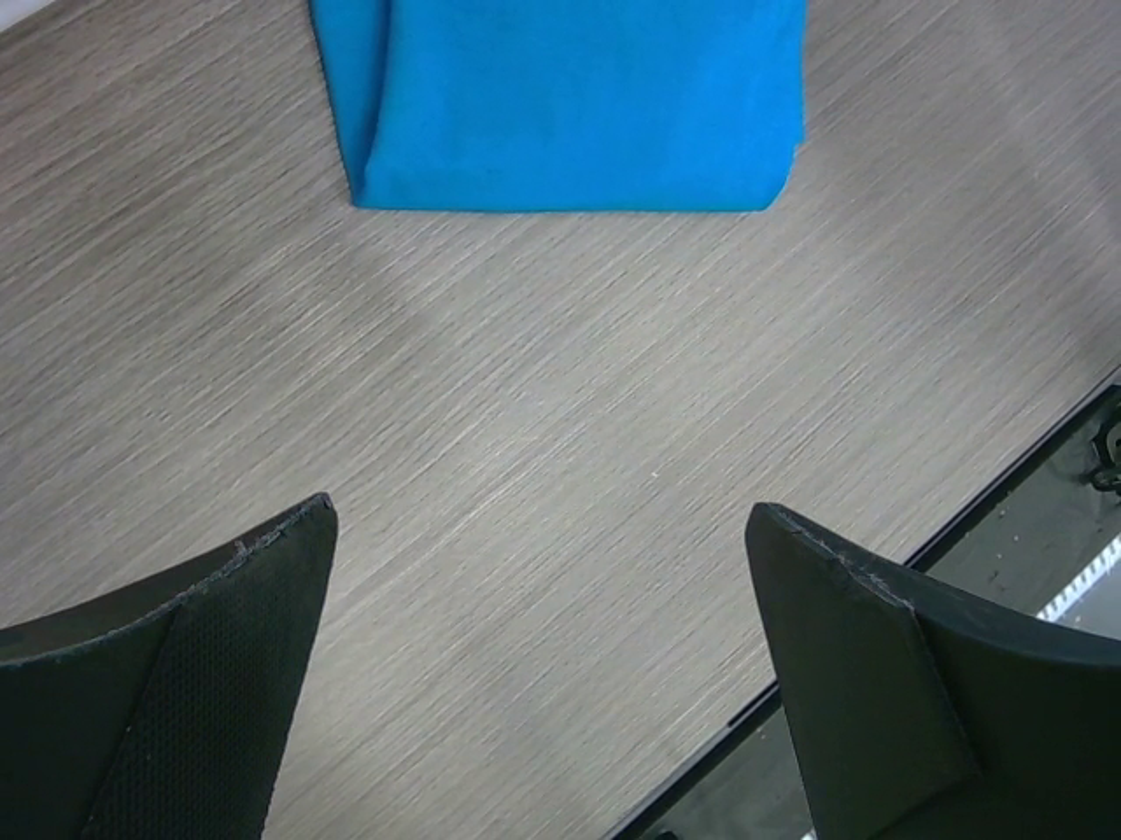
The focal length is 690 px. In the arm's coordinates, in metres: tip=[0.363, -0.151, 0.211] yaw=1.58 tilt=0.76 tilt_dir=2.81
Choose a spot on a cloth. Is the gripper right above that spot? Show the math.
Cloth: at (500, 105)
Spot straight below the gripper: (426, 394)
Offset right in the image ≈ 0.032 m
Offset up in the image ≈ 0.129 m
Image right, in the arm's axes = (cos(yaw), sin(yaw)) = (cos(1.58), sin(1.58)) = (-0.009, 1.000)
Image up, in the arm's axes = (-sin(yaw), cos(yaw)) = (-1.000, -0.009)
Move = offset right × image right + offset up × image up = 0.032 × (-0.009, 1.000) + 0.129 × (-1.000, -0.009) = (-0.129, 0.031) m
Goal = tip + move = (0.363, -0.151) + (-0.129, 0.031) = (0.234, -0.120) m
Length of the move = √((-0.129)² + 0.031²) = 0.133 m
Lined up (within 0.02 m)? 0.133 ≥ 0.02, so no
